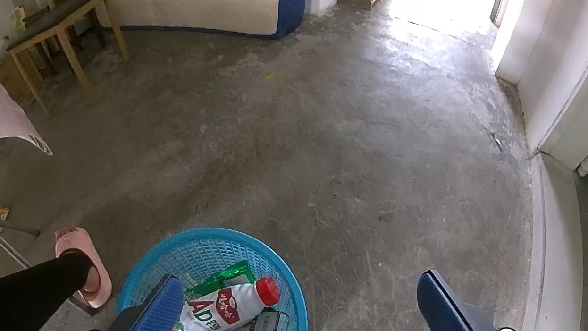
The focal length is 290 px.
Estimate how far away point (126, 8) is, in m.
1.168
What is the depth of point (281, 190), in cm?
66.5
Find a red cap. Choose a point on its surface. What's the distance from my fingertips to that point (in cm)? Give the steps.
Where the fingertips would meet: at (299, 276), depth ≈ 12.9 cm
Red cap: at (268, 292), depth ≈ 35.9 cm
Forward = object depth - fingertip depth = 35.9 - 12.9 = 23.0 cm
Right of the fingertips ≈ -3.8 cm
Down from the fingertips ≈ 8.7 cm
Total distance = √(forward² + right² + down²) = √(23.0² + (-3.8)² + 8.7²) = 24.9 cm
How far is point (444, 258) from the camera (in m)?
0.562
